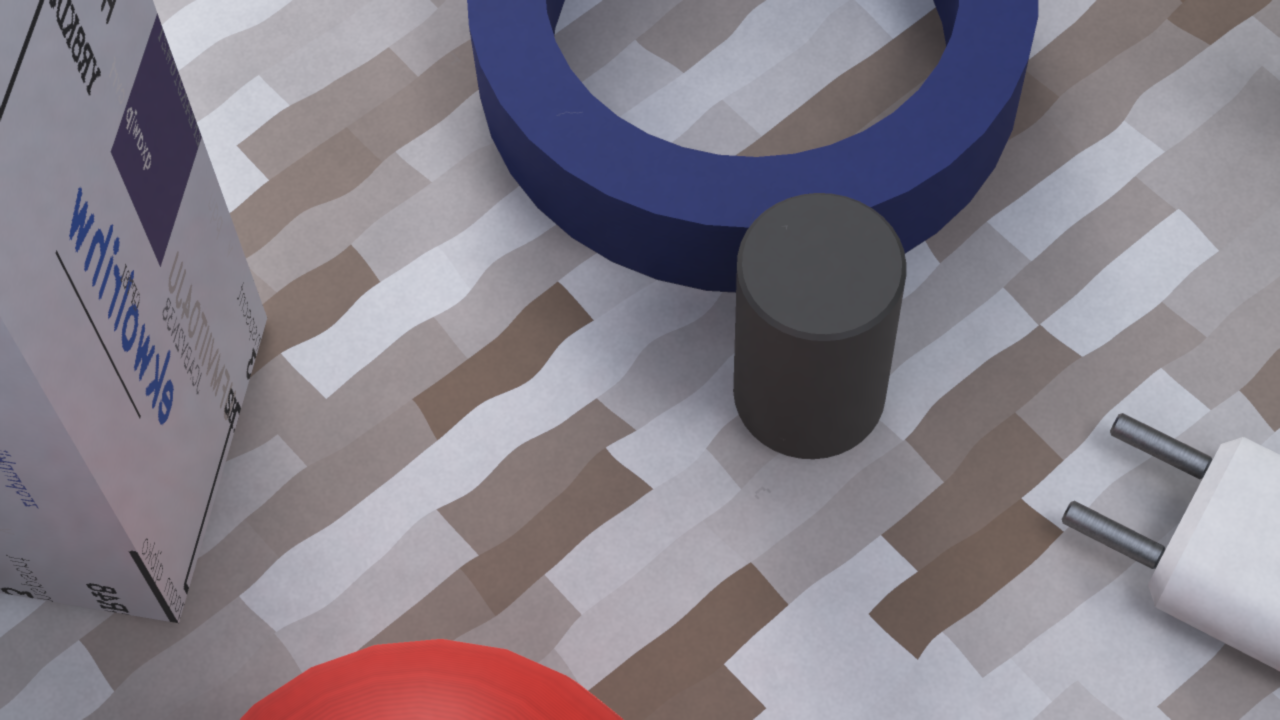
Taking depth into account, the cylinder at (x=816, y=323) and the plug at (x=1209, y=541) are 7.7 centimeters apart.
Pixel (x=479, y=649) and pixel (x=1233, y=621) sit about 12.8 centimeters from each other.
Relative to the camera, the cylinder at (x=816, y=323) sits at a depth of 36.3 centimeters.
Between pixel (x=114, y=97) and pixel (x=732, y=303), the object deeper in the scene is pixel (x=732, y=303).
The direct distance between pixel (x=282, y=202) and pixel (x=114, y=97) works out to 11.0 centimeters.
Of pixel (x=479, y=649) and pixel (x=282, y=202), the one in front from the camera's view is pixel (x=479, y=649).
